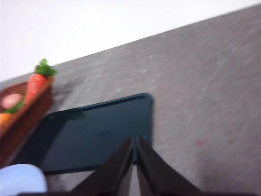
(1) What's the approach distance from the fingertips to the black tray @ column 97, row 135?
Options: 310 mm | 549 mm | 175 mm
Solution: 175 mm
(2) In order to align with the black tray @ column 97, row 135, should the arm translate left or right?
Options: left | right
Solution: left
